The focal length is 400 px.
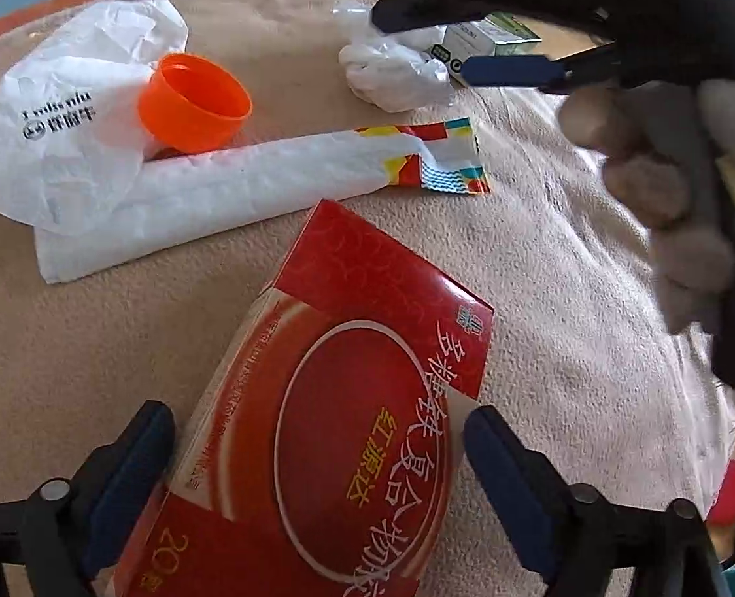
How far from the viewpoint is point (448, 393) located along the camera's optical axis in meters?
0.122

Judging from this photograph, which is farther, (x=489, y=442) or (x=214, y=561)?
(x=489, y=442)

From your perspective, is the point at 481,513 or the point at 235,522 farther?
the point at 481,513

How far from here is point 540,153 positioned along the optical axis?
0.772 ft

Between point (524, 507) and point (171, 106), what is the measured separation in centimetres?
17.2

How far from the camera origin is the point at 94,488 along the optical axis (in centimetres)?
6.1

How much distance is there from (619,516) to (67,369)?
16.3 centimetres

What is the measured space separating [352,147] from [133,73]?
0.355ft

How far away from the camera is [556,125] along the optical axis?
262 millimetres

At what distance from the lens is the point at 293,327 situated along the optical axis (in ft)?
0.347

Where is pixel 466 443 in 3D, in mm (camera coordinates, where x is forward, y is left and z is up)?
(111, -30, -42)

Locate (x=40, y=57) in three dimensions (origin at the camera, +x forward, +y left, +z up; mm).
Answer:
(114, 145, 113)

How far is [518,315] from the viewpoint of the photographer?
0.171m

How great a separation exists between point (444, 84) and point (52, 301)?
0.205m

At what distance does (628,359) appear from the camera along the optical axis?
18.6 centimetres

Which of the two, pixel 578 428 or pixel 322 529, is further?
pixel 578 428

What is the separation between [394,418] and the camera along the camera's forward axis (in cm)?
10.9

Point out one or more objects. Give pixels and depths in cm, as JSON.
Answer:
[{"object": "beige blanket", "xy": [575, 278], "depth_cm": 19.5}, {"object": "white printed bag", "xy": [71, 135], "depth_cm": 11.6}, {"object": "flattened red carton", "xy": [313, 475], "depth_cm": 9.2}]
